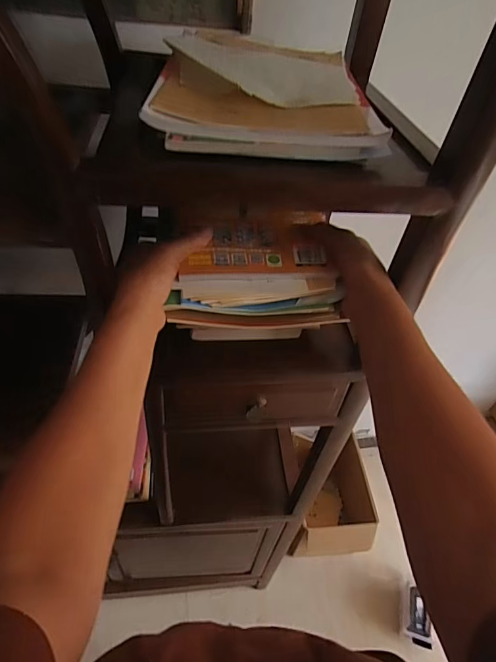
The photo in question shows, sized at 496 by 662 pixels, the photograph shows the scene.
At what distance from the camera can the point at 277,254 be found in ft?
1.433

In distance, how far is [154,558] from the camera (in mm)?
1103

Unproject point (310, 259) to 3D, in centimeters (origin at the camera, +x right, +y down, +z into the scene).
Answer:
(6.7, -7.6, 43.7)

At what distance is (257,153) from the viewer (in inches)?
13.42

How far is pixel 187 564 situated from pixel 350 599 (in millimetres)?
550

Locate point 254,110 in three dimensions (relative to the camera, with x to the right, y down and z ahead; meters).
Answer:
(0.006, -0.190, 0.351)

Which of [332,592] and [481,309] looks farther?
[481,309]

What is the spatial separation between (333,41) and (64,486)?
0.672 metres

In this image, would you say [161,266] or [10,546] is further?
[161,266]

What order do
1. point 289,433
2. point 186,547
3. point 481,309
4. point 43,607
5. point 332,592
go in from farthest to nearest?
point 481,309
point 332,592
point 186,547
point 289,433
point 43,607

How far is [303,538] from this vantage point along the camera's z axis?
3.937 feet

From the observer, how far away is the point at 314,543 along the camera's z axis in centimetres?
139.8

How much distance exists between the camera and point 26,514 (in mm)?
279

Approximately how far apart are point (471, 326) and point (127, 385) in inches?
65.78

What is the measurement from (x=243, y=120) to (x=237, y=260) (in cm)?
13.3

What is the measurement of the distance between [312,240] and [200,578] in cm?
107.8

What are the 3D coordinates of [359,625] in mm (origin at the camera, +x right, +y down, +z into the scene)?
(331, 873, 1210)

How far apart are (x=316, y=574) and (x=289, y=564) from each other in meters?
0.093

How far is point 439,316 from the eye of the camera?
5.619ft

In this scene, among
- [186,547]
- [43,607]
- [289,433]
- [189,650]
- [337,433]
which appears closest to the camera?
[43,607]

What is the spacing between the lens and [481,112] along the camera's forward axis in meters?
0.311

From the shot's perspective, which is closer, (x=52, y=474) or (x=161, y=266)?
(x=52, y=474)

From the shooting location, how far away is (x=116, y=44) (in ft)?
1.673
